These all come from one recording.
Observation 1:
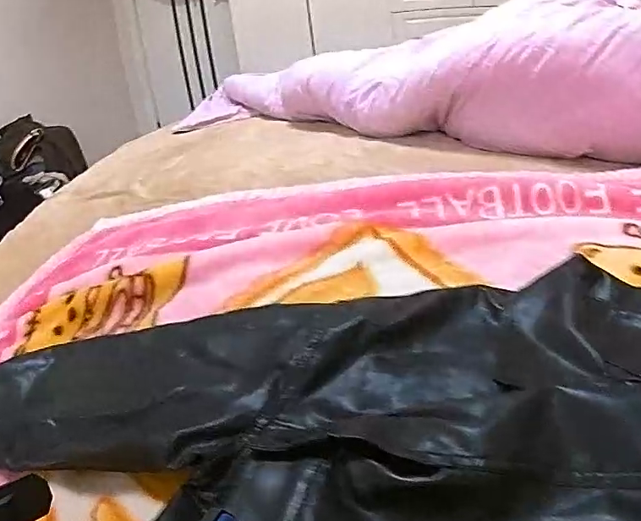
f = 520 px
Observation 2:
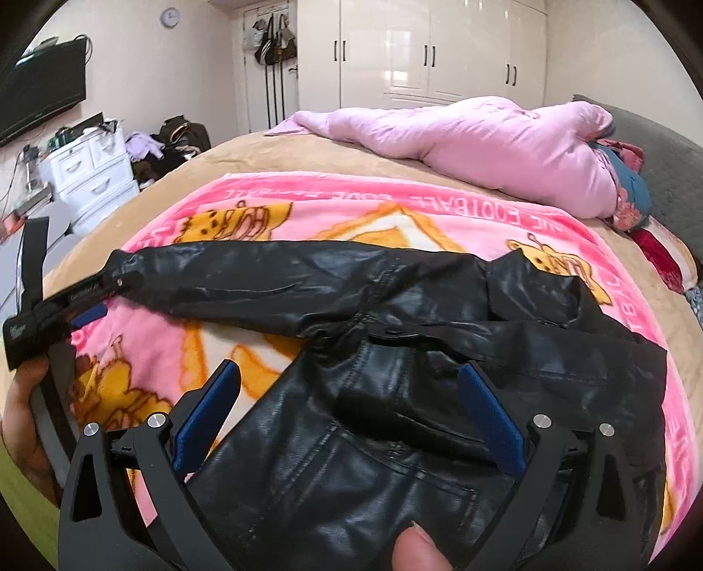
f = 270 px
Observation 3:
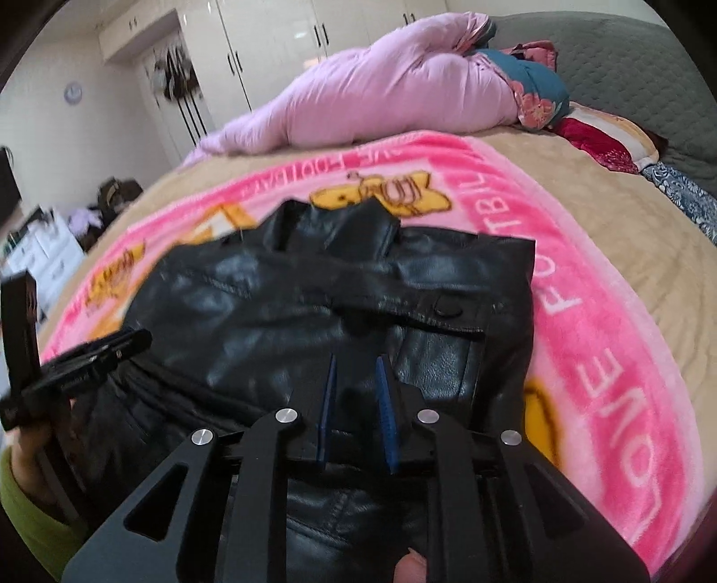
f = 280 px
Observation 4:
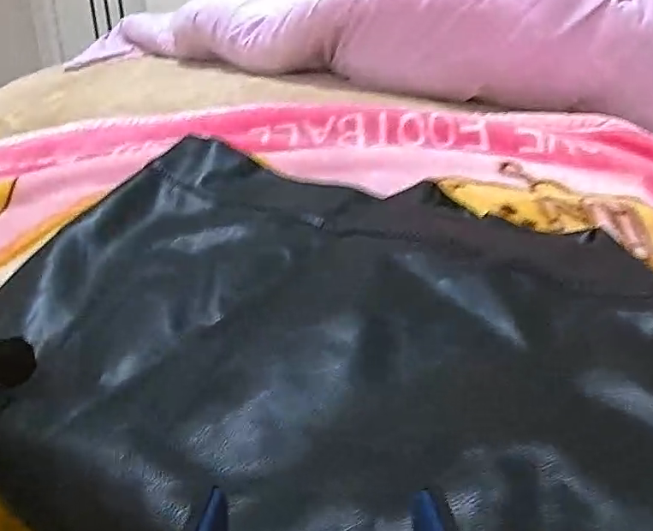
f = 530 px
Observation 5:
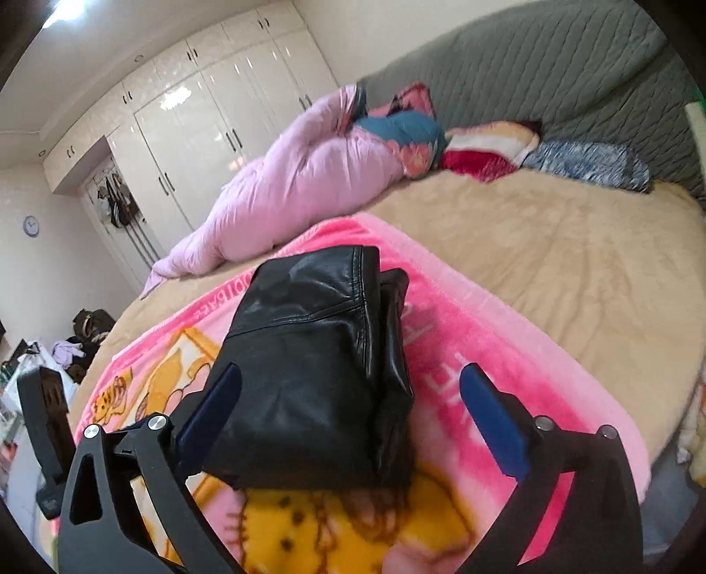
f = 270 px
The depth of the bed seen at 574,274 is 26.8 cm.
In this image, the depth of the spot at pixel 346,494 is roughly 18.2 cm.
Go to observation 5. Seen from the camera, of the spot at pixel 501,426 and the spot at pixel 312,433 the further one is the spot at pixel 312,433.
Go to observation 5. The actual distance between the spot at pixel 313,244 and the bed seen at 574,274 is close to 57.9 cm.
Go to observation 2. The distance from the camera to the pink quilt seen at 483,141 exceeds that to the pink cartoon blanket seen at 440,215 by 11.4 cm.
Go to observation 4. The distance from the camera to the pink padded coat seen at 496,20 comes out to 60.9 cm.
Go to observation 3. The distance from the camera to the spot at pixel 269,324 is 20.8 cm.
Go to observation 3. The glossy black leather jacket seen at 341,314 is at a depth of 18.8 cm.
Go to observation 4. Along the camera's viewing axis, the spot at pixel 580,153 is 47.9 cm out.
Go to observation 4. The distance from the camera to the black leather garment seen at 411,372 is 19.2 cm.
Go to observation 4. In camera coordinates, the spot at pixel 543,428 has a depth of 16.4 cm.
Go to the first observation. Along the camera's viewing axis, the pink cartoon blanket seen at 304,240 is 56.3 cm out.
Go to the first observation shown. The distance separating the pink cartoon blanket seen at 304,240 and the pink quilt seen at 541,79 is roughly 43.2 cm.
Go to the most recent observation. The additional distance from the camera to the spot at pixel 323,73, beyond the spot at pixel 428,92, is 108.1 cm.
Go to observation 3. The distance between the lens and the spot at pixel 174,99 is 205.0 cm.
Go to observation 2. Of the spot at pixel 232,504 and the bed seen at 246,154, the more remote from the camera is the bed seen at 246,154.
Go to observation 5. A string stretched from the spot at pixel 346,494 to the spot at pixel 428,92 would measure 150.7 cm.
